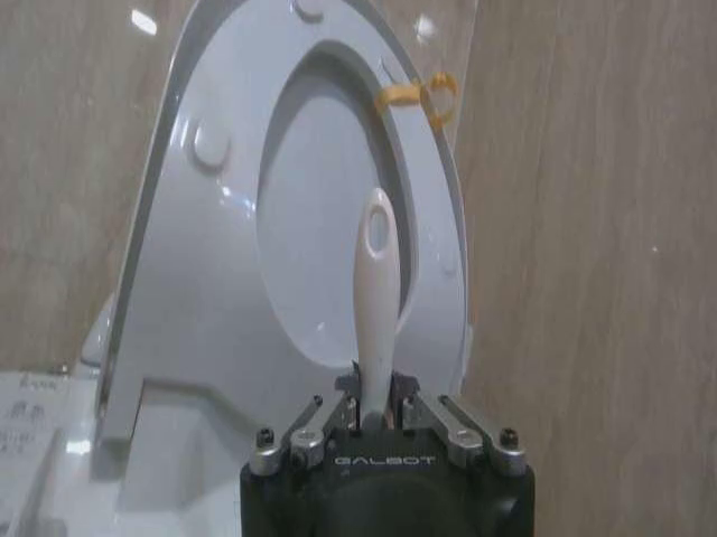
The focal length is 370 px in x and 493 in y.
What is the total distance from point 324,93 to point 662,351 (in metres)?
0.58

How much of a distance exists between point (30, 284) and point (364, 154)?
0.48m

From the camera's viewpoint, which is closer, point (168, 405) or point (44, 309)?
point (168, 405)

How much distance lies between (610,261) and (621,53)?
307mm

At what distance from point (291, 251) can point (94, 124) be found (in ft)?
1.24

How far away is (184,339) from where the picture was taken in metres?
0.30

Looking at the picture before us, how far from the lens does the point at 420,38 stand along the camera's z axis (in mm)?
909

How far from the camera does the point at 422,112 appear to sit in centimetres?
52.8

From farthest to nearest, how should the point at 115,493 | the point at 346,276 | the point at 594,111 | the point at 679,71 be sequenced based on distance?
1. the point at 594,111
2. the point at 679,71
3. the point at 346,276
4. the point at 115,493

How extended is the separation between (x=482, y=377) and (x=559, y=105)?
46.8 centimetres

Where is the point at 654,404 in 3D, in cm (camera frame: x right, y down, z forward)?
(44.7, 14.6, 54.1)

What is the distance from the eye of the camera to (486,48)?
97.0cm

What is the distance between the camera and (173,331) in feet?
0.97

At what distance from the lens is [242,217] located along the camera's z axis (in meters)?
0.33

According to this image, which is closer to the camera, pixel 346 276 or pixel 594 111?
pixel 346 276

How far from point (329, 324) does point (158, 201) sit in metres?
0.21

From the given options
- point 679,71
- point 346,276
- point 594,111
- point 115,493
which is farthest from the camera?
point 594,111

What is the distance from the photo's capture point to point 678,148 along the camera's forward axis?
575 mm

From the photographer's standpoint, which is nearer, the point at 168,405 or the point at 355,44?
the point at 168,405

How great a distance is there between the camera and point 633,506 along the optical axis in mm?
540

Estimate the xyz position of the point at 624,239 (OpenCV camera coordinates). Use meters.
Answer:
(0.455, -0.046, 0.614)

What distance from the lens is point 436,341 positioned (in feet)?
1.44

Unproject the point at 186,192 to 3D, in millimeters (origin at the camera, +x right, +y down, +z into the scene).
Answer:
(-144, -52, 303)
